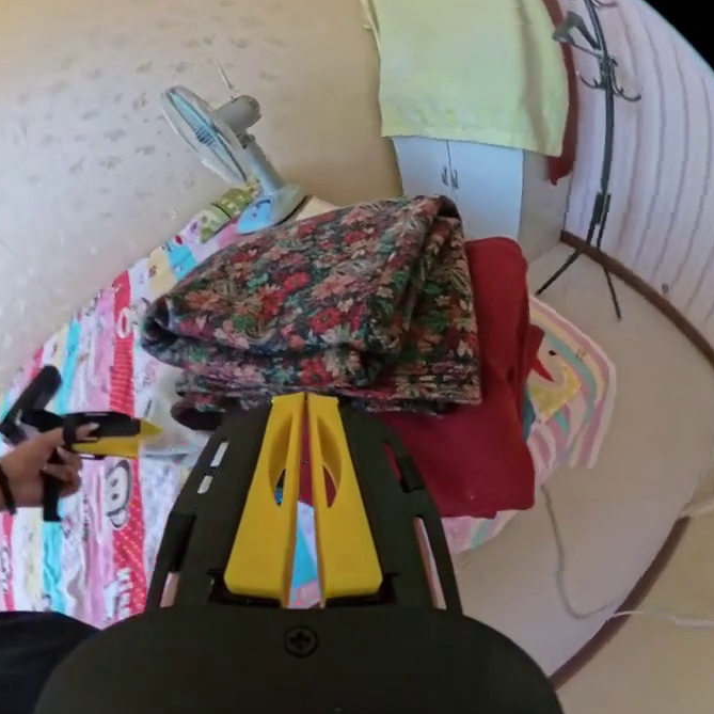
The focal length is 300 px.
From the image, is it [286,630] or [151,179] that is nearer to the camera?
[286,630]

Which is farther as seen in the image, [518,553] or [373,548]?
[518,553]

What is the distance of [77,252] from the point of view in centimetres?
96.8

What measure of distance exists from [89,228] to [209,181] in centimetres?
60.4

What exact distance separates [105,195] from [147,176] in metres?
0.21

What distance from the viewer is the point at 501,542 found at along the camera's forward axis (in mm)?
895

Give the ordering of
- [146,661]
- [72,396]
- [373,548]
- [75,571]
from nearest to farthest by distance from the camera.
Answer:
1. [146,661]
2. [373,548]
3. [75,571]
4. [72,396]

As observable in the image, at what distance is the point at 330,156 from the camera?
56.91 inches

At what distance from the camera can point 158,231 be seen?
3.872 ft

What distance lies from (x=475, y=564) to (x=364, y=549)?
1.13m

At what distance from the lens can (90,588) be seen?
14.43 inches

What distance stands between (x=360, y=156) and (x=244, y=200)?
766 mm

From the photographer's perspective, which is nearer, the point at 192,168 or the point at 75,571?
the point at 75,571

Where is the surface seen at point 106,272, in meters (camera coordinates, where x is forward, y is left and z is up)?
(1.125, 1.208, 0.486)

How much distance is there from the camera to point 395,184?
178.1 cm

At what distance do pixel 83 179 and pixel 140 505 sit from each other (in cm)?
133.4

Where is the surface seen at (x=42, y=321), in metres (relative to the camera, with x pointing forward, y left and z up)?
(1.004, 1.628, 0.286)

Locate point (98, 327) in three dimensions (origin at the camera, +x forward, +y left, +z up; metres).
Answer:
(0.987, 1.107, 0.184)

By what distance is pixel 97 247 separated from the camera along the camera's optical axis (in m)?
1.02

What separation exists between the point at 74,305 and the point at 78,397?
699mm

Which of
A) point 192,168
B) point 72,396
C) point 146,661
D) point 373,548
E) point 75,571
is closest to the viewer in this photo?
point 146,661

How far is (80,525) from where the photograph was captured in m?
0.46

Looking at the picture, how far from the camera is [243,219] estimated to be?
1.10 m
